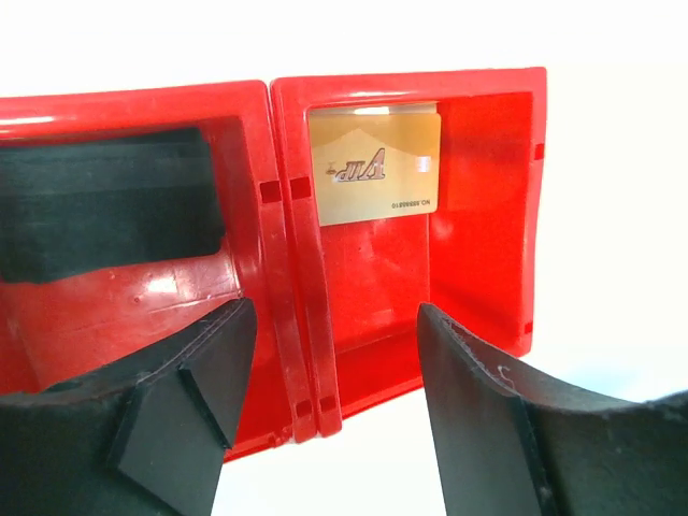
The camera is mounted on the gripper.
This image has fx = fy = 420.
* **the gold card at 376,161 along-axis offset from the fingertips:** 91 mm
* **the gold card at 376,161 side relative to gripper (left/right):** right
